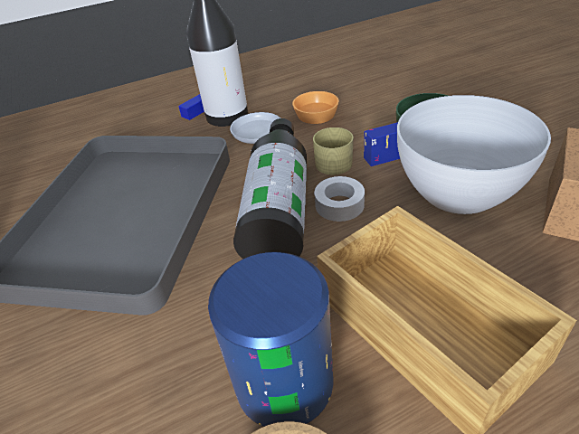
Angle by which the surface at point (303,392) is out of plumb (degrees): 0
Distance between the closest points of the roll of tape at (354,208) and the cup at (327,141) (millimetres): 29
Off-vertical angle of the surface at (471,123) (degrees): 17
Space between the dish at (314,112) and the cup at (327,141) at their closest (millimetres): 70
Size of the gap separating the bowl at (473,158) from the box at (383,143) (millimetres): 17
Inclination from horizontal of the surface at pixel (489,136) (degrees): 67
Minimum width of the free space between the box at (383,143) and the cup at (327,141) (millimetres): 14
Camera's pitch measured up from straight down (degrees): 49
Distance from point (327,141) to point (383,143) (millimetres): 70
